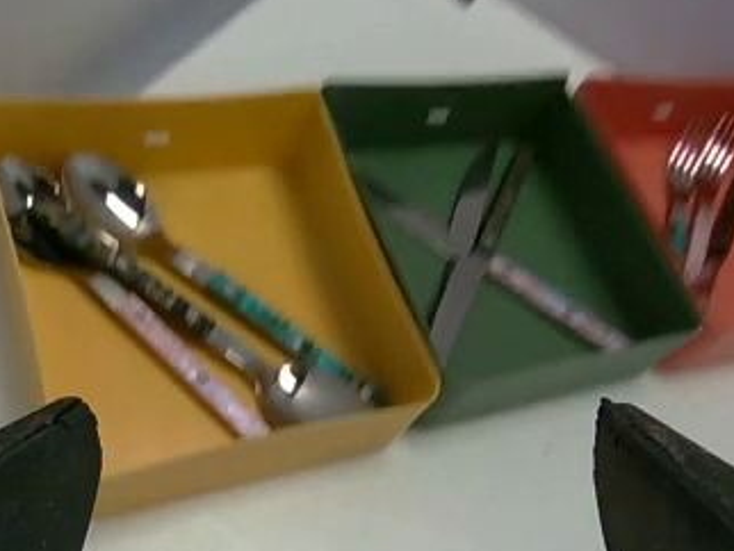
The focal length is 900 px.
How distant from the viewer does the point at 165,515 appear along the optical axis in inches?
16.36

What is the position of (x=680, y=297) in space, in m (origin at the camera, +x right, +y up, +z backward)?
(0.187, -0.013, -0.532)

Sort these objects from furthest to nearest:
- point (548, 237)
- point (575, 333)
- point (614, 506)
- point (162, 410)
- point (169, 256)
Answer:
point (548, 237)
point (575, 333)
point (169, 256)
point (162, 410)
point (614, 506)

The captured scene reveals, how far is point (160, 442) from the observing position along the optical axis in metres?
0.43

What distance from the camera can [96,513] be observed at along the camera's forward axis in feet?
1.29

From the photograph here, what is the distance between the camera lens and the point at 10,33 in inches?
18.62

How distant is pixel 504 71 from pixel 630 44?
115 mm

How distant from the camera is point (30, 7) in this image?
0.48 meters

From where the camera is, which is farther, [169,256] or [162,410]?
[169,256]

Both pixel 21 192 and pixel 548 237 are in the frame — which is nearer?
pixel 21 192

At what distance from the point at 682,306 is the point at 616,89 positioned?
175 millimetres

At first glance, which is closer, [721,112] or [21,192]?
[21,192]

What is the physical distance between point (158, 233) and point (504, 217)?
0.23 metres

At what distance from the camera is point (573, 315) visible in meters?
0.56

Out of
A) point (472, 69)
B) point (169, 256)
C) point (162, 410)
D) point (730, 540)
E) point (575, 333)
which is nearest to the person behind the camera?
point (730, 540)

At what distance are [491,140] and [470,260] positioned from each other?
0.365ft

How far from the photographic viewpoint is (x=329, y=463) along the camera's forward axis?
17.97 inches

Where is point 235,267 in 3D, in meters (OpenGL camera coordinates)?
(-0.073, 0.004, -0.504)

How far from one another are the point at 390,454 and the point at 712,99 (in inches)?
15.31

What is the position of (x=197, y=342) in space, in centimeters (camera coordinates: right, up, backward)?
(-8.8, -3.5, -46.6)

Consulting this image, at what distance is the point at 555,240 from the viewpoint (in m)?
0.60

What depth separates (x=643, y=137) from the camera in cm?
68.7

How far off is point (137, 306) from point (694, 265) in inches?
15.13
